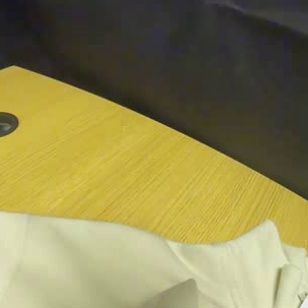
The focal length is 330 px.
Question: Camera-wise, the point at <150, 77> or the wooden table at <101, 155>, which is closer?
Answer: the wooden table at <101, 155>

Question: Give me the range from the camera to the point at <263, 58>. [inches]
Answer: 12.1 inches

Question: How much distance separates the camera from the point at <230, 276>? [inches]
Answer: 8.5 inches

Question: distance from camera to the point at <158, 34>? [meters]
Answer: 0.352 meters

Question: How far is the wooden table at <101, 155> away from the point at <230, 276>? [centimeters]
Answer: 18.3 centimeters

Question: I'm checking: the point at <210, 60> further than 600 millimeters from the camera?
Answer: no

